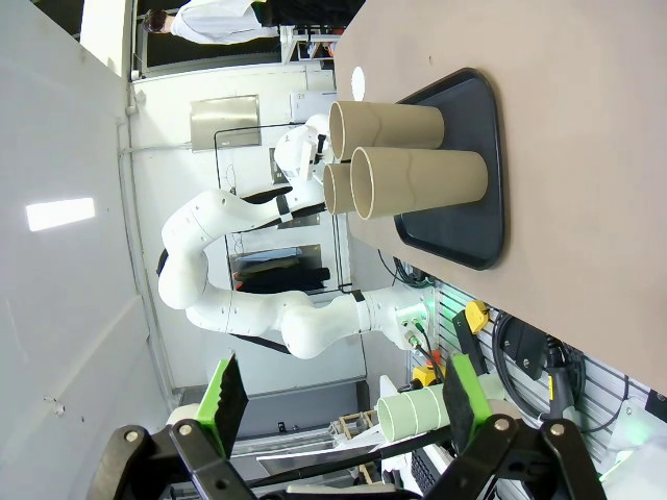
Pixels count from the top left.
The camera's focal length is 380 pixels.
* **line length the spot at pixel (232, 275) to the cups at (422, 179):** 388 cm
* **the tray at (474, 239) range from camera:** 49 cm
* **the spot at pixel (650, 357)–the tray at (474, 239) distance:** 30 cm
* **the cups at (422, 179) depth from viewpoint:** 41 cm
* **the spot at pixel (236, 325) depth estimate:** 96 cm
* **real distance the spot at pixel (288, 377) to the spot at pixel (236, 325):** 379 cm
* **the spot at pixel (288, 377)/the spot at pixel (650, 357) farther from lens:** the spot at pixel (288, 377)
